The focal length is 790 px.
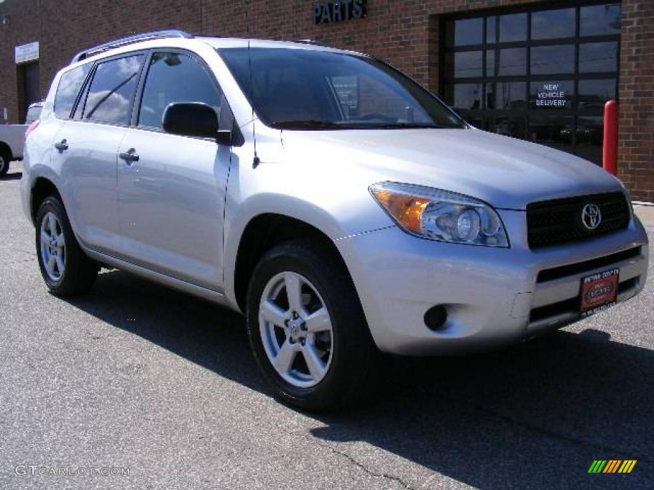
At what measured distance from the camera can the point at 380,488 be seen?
3.04 meters

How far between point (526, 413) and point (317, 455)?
1076 mm

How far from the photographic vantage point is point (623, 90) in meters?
10.4

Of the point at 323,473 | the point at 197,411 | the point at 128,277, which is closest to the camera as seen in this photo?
the point at 323,473

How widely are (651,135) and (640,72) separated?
83cm

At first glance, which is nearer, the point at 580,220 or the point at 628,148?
the point at 580,220

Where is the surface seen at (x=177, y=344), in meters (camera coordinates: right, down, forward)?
(-0.93, 0.62, 4.90)

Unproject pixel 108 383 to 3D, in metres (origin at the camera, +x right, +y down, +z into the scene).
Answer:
(-1.17, 0.74, 4.22)

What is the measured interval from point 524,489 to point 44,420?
221cm

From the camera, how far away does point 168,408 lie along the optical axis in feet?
12.7

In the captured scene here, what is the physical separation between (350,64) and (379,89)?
0.25 meters

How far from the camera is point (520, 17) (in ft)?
38.1

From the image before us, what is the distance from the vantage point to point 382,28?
13.2 m

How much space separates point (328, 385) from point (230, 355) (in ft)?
4.15

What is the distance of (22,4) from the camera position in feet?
89.1

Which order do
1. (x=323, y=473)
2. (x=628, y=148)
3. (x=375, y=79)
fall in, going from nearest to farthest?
(x=323, y=473) → (x=375, y=79) → (x=628, y=148)

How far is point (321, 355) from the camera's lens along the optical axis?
12.2 ft

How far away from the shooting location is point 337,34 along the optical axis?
46.5ft

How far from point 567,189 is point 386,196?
875 mm

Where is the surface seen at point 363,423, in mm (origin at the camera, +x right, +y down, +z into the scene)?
(169, 826, 3637)

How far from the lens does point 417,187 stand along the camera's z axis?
3.34 meters

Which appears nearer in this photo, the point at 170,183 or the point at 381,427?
the point at 381,427
